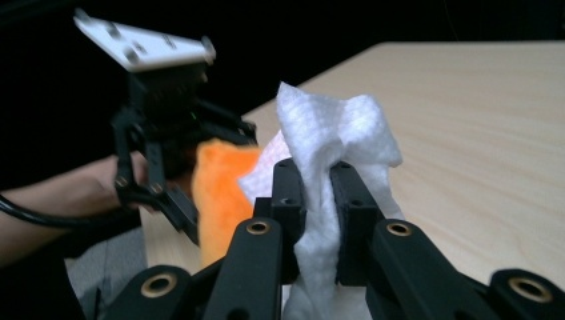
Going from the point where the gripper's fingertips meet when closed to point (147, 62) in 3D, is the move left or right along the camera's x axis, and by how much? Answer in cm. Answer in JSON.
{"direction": "left", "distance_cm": 9.4}

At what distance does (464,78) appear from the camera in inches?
16.11

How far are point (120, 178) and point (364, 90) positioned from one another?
40.9cm

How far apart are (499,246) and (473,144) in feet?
0.416

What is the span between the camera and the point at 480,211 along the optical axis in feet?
0.740

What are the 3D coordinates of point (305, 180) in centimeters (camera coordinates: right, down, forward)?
(0.8, 0.6, 9.1)

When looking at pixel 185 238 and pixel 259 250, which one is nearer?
pixel 259 250

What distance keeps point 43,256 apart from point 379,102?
497mm

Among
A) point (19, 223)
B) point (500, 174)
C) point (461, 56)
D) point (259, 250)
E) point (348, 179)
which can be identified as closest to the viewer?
point (259, 250)

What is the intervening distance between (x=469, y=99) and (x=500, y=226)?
0.210 metres

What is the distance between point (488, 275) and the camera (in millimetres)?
185

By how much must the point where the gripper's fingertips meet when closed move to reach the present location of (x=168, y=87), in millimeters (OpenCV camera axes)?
(-88, -60, 91)

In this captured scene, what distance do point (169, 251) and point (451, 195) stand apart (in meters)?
0.282

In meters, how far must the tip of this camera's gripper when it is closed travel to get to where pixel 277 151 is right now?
0.018

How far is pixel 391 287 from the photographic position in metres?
0.063

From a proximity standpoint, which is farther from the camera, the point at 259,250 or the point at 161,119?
the point at 161,119

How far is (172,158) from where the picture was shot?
230mm

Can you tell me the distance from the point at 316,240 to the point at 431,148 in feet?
0.906

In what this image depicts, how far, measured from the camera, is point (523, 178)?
23.8 cm

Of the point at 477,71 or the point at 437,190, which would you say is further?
the point at 477,71

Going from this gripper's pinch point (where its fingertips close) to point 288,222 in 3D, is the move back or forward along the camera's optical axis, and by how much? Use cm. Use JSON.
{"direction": "back", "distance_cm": 3.6}

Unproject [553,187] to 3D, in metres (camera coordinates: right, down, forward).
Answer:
(0.209, 0.020, 0.221)

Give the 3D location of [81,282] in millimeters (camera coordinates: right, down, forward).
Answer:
(-991, 601, 1424)

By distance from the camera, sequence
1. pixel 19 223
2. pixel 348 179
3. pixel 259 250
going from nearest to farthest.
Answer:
pixel 259 250 → pixel 348 179 → pixel 19 223

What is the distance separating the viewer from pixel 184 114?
0.235 m

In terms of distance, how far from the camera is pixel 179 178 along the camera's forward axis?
9.66 inches

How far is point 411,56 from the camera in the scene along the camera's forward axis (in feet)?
1.783
